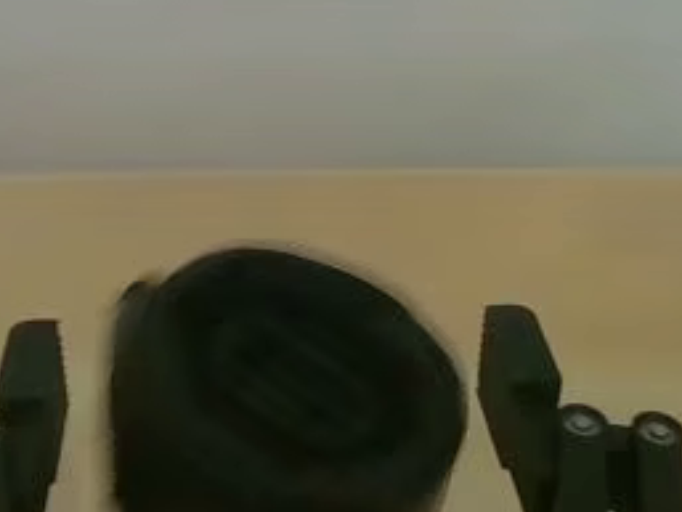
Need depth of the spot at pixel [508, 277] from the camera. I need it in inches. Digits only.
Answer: 13.3
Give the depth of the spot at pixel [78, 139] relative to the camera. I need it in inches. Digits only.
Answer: 16.6
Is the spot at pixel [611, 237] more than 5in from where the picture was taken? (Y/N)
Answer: Y
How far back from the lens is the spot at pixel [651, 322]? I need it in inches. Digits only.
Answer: 13.8
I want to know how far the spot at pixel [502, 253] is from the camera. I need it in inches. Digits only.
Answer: 13.1
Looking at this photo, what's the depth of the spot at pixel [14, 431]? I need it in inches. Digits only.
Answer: 5.9
